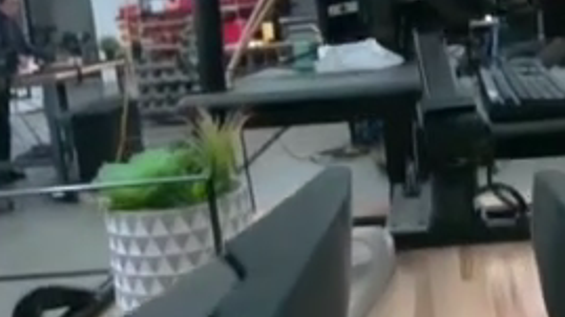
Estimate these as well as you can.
Q1. I'm trying to tell which is farther from the camera, the spot at pixel x=26, y=91 or the spot at pixel x=433, y=158.
A1. the spot at pixel x=26, y=91

Q2. In this picture, how far from the camera is the spot at pixel x=458, y=131 (meters)? Roughly is fine.
A2. 0.69 m

Q3. Which sits further from the lens, the spot at pixel x=229, y=179 or the spot at pixel x=337, y=192?
A3. the spot at pixel x=229, y=179

Q4. is the spot at pixel x=513, y=189 more distant from the lens than the spot at pixel x=295, y=280
A4. yes

Q5. Could you work out the distance between the spot at pixel x=433, y=158 and the spot at pixel x=337, y=192 (meters)? Roughly is fine.
A5. 0.62 m

